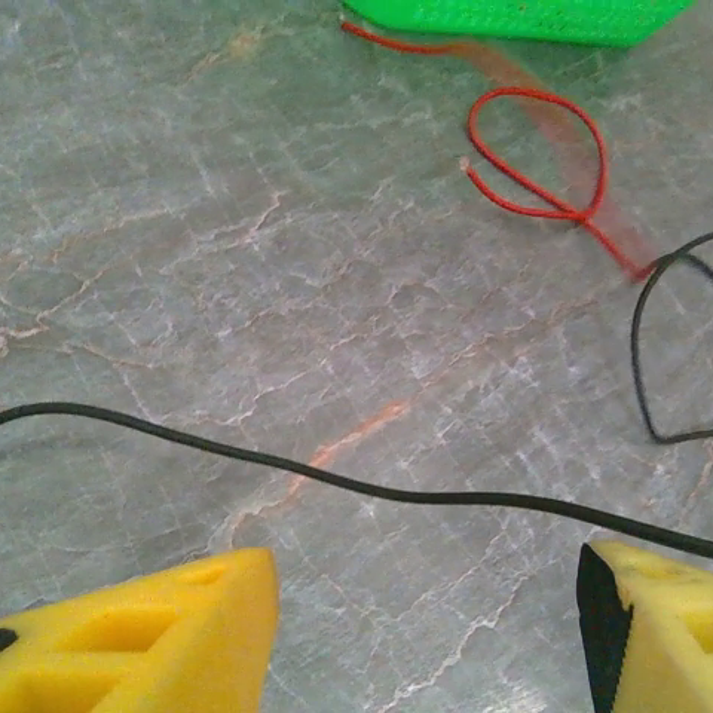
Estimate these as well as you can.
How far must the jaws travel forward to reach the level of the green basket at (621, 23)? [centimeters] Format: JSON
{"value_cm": 27.4}
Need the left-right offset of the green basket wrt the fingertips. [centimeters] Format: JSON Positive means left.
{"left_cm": -9.9}
